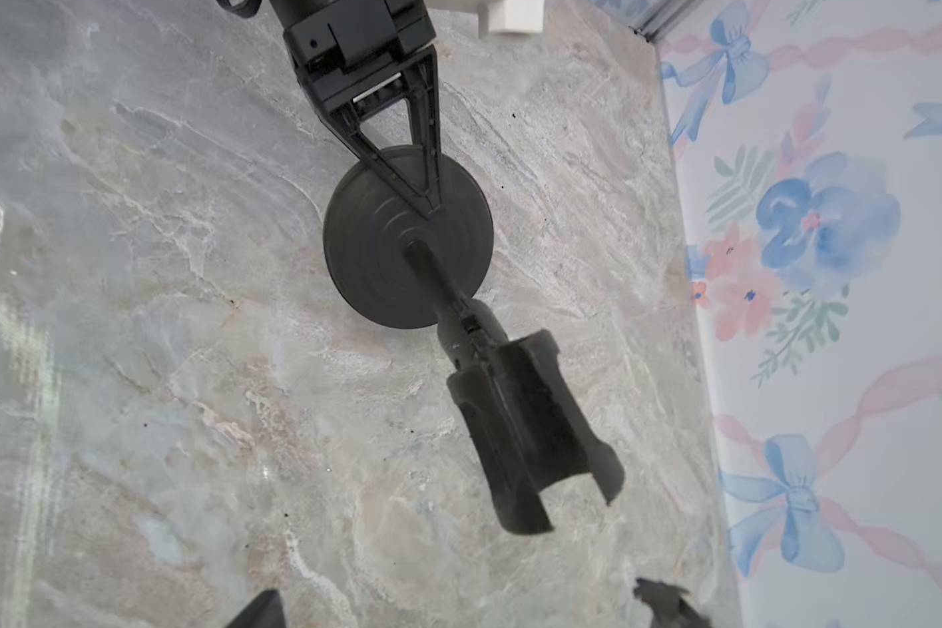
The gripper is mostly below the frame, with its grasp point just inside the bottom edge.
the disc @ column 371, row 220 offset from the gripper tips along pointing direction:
22 cm
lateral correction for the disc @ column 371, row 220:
left
